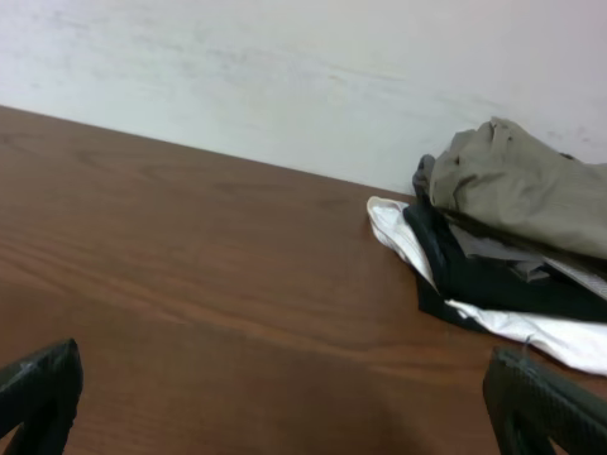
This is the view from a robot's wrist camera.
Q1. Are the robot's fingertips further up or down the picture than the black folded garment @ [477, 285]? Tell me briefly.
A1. The robot's fingertips are further down in the picture.

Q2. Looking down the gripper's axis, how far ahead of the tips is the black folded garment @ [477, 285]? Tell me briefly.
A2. Around 233 mm to go.

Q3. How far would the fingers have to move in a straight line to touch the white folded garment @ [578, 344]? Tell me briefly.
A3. Roughly 365 mm.

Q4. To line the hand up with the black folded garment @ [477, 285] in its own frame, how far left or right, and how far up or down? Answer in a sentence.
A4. The gripper should go 168 mm right and 124 mm down.

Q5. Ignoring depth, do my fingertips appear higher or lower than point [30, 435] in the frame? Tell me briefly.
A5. In the frame, the fingertips appear higher than point [30, 435].

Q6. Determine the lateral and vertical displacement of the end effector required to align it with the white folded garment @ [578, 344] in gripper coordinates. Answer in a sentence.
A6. You'd move 252 mm right and 166 mm down.

